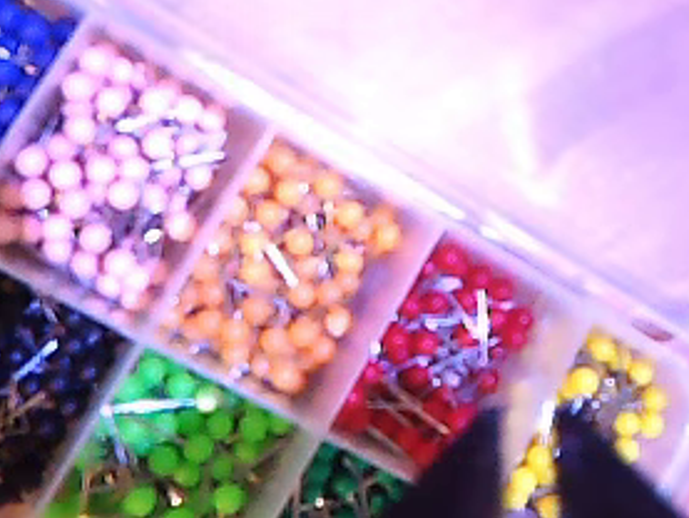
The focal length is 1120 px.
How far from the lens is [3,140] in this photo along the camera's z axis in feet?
0.48

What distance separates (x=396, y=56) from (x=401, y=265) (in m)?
0.03

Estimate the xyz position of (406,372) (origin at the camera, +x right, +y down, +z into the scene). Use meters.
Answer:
(0.009, 0.016, 0.160)

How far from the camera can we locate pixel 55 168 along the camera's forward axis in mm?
148

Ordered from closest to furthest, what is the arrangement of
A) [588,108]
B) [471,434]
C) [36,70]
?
[471,434] → [36,70] → [588,108]

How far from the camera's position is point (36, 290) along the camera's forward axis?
0.490ft

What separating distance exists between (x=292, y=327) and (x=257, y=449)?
0.67 inches

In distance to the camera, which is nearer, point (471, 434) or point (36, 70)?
point (471, 434)

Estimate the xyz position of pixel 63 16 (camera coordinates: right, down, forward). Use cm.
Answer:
(-3.6, -3.1, 14.9)

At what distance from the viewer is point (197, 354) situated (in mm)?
152

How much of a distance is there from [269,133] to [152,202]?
0.02 metres

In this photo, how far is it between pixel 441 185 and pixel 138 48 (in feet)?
0.15

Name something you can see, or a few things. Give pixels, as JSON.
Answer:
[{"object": "clear plastic box", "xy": [212, 312]}]

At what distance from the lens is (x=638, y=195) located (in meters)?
0.17

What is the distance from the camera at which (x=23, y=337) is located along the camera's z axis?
14.9 centimetres

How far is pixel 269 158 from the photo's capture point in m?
0.15

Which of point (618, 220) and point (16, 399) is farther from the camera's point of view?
point (618, 220)

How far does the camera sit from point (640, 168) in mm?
170
